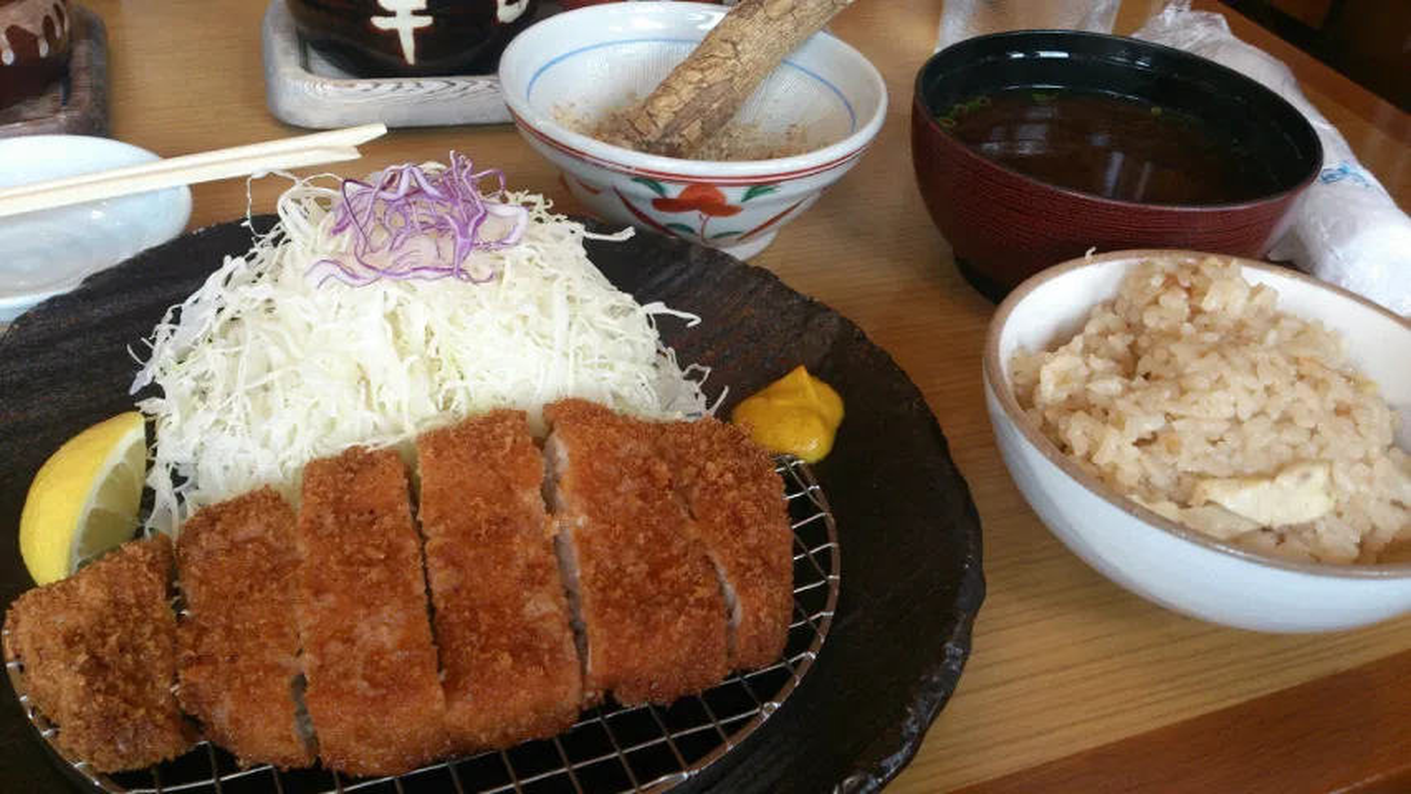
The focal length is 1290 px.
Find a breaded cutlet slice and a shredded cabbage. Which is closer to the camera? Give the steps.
Breaded cutlet slice: at (497, 586), depth ≈ 28.1 cm
Shredded cabbage: at (386, 353), depth ≈ 33.1 cm
Compare the depths: 28.1 < 33.1
Closer: breaded cutlet slice
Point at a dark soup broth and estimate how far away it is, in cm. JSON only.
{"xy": [1112, 148], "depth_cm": 36.9}
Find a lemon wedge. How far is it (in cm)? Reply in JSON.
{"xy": [85, 498], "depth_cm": 28.7}
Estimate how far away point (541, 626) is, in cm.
27.6
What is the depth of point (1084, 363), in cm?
31.0
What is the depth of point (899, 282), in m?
0.40
